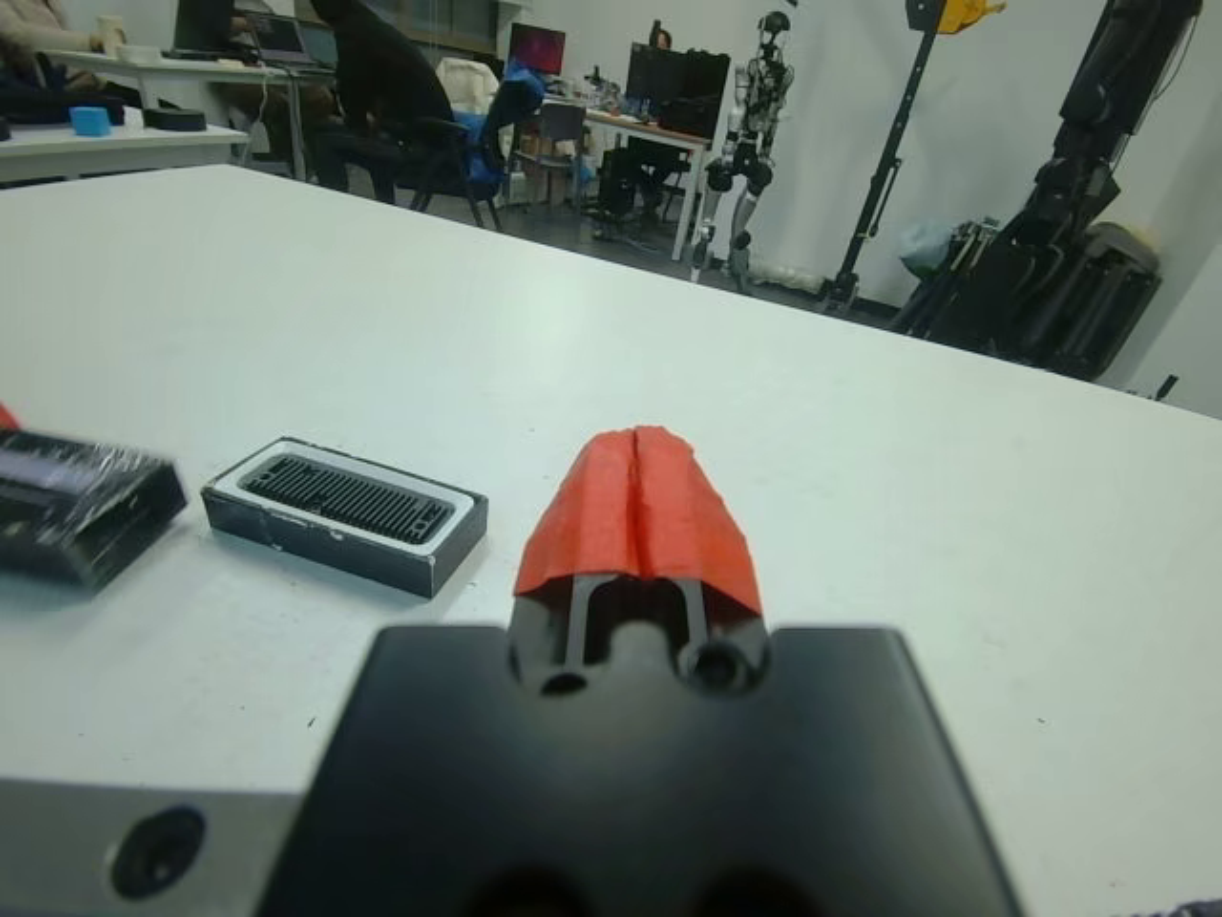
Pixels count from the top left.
Query: Moving the seated person @ (382, 86) which way, left or right, would make it more off-centre in the picture?
Result: left
Query: If this photo were flipped vertically, which side would the seated person @ (382, 86) be on, left or right?
Result: left
